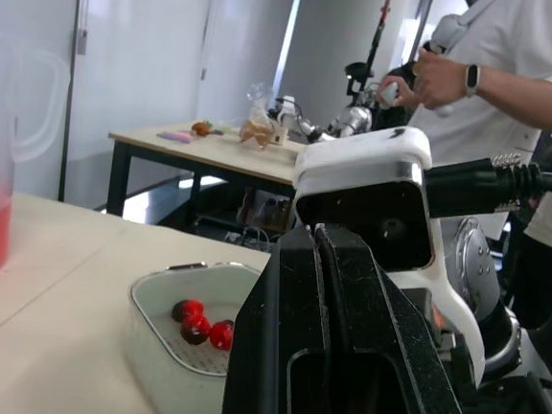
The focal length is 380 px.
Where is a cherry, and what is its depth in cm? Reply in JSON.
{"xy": [188, 308], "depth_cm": 37.2}
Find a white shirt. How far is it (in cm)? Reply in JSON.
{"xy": [529, 34], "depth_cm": 83.4}
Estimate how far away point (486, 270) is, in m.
0.23
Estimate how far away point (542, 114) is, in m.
0.80
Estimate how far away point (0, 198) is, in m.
0.42
